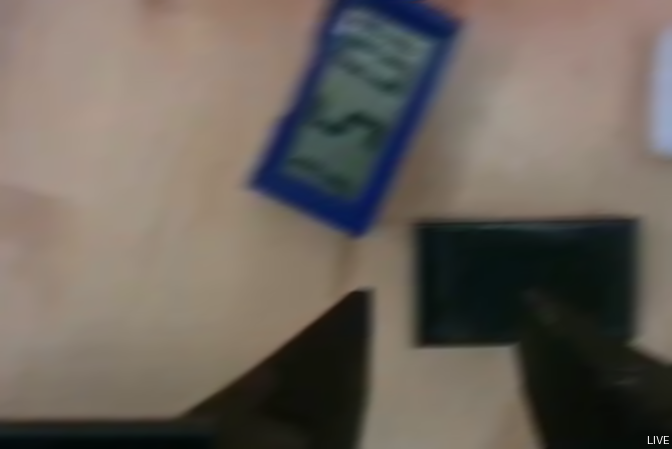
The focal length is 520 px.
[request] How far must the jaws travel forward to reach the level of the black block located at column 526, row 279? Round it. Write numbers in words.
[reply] one inch
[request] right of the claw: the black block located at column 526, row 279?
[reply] yes
